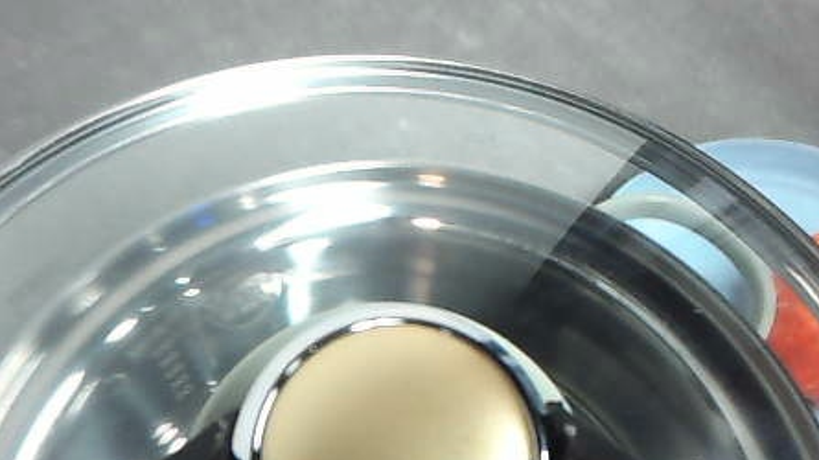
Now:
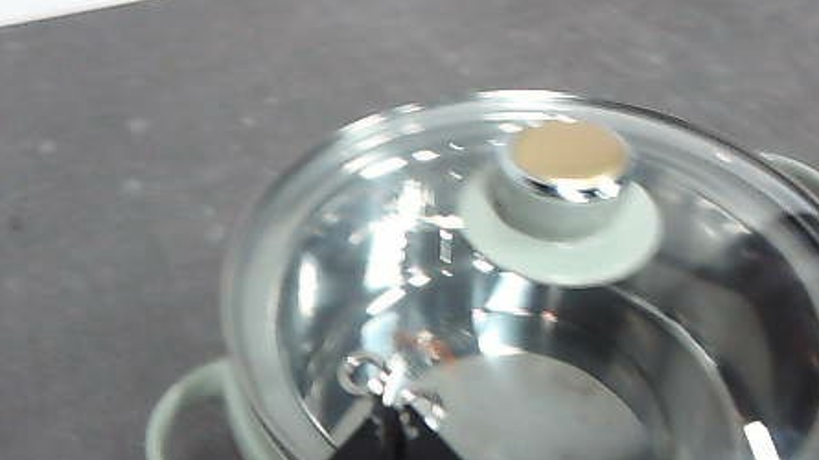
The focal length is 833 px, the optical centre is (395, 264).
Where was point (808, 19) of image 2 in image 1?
out of view
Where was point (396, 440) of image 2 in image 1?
on the gripper
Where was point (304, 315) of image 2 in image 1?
out of view
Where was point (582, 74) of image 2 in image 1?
out of view
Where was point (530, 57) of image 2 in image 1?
out of view
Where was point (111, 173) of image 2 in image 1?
out of view
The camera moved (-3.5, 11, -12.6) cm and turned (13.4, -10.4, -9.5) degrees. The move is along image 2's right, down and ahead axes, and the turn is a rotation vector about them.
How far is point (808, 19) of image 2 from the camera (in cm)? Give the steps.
Same point in image 1: out of view, so can't triangulate
Estimated depth ≈ 72.9 cm
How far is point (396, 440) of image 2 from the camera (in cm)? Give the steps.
Same point in image 1: it moves with the camera, so can't triangulate
Estimated depth ≈ 11.6 cm
